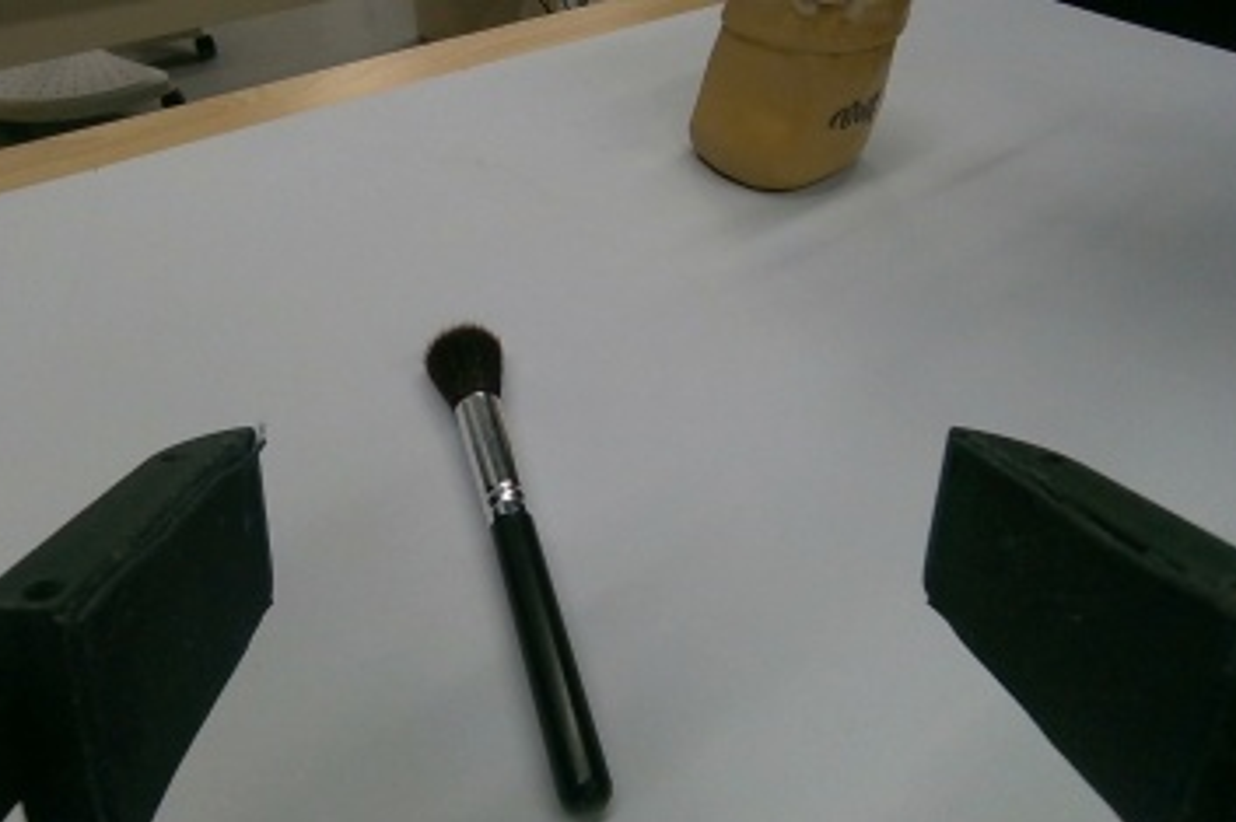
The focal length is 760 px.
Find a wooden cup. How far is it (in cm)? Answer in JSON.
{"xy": [793, 106], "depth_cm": 31.0}
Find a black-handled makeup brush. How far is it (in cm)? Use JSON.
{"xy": [526, 585], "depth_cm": 19.0}
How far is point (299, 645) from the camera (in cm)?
18.8
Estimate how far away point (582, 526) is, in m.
0.21
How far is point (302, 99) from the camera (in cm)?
44.6
